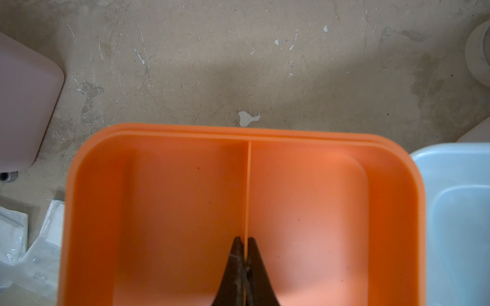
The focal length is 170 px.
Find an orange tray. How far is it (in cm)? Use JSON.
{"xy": [169, 189], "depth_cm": 10.2}
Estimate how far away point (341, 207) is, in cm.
10.7
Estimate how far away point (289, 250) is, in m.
0.11
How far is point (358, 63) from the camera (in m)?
0.24
